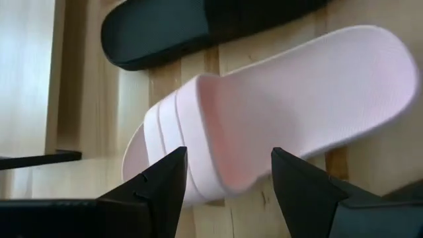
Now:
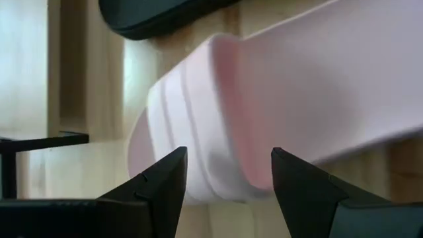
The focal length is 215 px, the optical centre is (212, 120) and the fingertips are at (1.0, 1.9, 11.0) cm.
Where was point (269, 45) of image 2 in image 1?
[241, 80]
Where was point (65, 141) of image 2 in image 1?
[58, 159]
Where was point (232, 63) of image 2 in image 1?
[212, 93]
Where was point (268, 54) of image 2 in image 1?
[240, 87]
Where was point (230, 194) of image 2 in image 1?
[214, 195]
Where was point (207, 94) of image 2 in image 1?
[194, 117]
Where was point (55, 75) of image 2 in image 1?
[57, 99]
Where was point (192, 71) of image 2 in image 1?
[182, 98]
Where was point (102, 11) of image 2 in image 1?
[103, 47]
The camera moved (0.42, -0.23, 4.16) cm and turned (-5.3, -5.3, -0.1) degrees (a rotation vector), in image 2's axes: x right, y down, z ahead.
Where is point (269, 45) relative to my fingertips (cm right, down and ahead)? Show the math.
Same point in image 1: (241, 80)
Lens distortion: small
Without the rotation = (241, 80) rotated by (5.3, 5.3, 0.1) degrees = (263, 58)
Parallax in y = 58 - 45 = 13 px
Pixels from centre = 58 - 120 = -62 px
Depth = (focal length · move down - pixels from centre · move ahead) / parallax = (215 · (-0.23) - (-62) · 4.16) / 13 = (-49.45 - (-257.92)) / 13 = 208.47 / 13 = 16.0 cm
Right of the camera = (x - centre x) · depth / focal length = (269 - 212) · 16.0 / 215 = 4.2 cm
Down from the camera = (y - centre y) · depth / focal length = (45 - 120) · 16.0 / 215 = -5.6 cm
From the fingertips = (right, down, depth) - fingertips = (4.2, -5.6, 16.0) - (1.0, 1.9, 11.0) = (3.2, -7.5, 5.0) cm
Would the fingertips close on that exact spot? no
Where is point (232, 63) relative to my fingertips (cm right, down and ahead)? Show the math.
Same point in image 1: (212, 93)
Lens distortion: small
Without the rotation = (212, 93) rotated by (5.3, 5.3, 0.1) degrees = (232, 72)
Parallax in y = 72 - 63 = 9 px, too small to triangulate
Depth ≈ 14.7 cm
Right of the camera = (x - centre x) · depth / focal length = (232 - 212) · 14.7 / 215 = 1.4 cm
Down from the camera = (y - centre y) · depth / focal length = (63 - 120) · 14.7 / 215 = -3.9 cm
From the fingertips = (right, down, depth) - fingertips = (1.4, -3.9, 14.7) - (1.0, 1.9, 11.0) = (0.4, -5.8, 3.7) cm
Would the fingertips close on that exact spot? no
